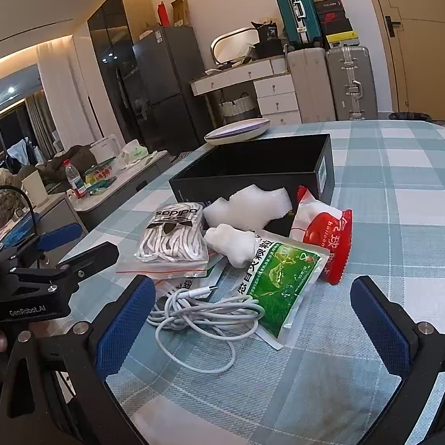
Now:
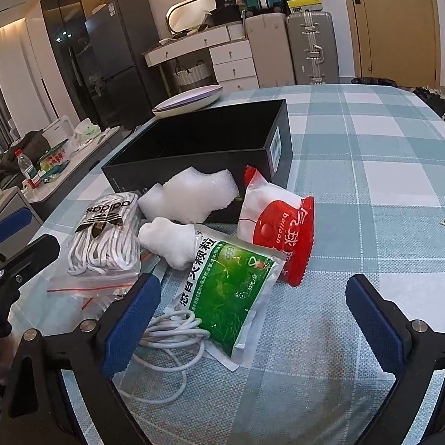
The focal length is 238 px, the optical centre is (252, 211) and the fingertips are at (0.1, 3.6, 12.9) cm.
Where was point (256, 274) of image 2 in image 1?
[306, 265]
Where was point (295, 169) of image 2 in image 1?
[336, 195]
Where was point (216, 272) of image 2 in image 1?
[272, 265]
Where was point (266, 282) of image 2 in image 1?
[313, 273]
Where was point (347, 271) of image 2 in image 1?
[377, 275]
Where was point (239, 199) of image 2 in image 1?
[291, 213]
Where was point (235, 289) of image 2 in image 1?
[287, 280]
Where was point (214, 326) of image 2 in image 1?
[266, 309]
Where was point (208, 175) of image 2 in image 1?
[267, 192]
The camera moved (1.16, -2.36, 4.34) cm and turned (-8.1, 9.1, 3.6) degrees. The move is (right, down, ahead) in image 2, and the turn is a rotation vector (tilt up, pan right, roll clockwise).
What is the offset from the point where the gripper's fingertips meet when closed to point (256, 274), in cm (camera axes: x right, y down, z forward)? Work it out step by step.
Match in image 1: (306, 265)
Lens distortion: small
Without the rotation = (306, 265) rotated by (8.1, -9.1, -3.6) degrees = (269, 227)
Parallax in y = 227 - 274 = -47 px
Pixels from centre = 227 - 211 = 16 px
Depth = (focal length * move down - pixels from centre * move ahead) / parallax = (238 * (-2.36) - 16 * 4.34) / (-47) = (-561.68 - 69.44) / (-47) = -631.12 / (-47) = 13.4 cm
Right of the camera = (x - centre x) * depth / focal length = (256 - 252) * 13.4 / 238 = 0.2 cm
Down from the camera = (y - centre y) * depth / focal length = (274 - 211) * 13.4 / 238 = 3.5 cm
Offset = (right, down, depth) - fingertips = (0.2, 3.5, 13.4) - (0.1, 3.6, 12.9) = (0.1, -0.1, 0.5) cm
Would the fingertips close on that exact spot? yes
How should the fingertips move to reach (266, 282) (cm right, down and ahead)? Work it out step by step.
Match in image 1: (313, 273)
Lens distortion: small
Without the rotation = (313, 273) rotated by (8.1, -9.1, -3.6) degrees = (275, 234)
Parallax in y = 234 - 282 = -48 px
Pixels from centre = 234 - 211 = 23 px
Depth = (focal length * move down - pixels from centre * move ahead) / parallax = (238 * (-2.36) - 23 * 4.34) / (-48) = (-561.68 - 99.82) / (-48) = -661.5 / (-48) = 13.8 cm
Right of the camera: about 0.8 cm
Down from the camera: about 4.3 cm
Offset = (right, down, depth) - fingertips = (0.8, 4.3, 13.8) - (0.1, 3.6, 12.9) = (0.7, 0.7, 0.9) cm
Would the fingertips close on that exact spot? maybe
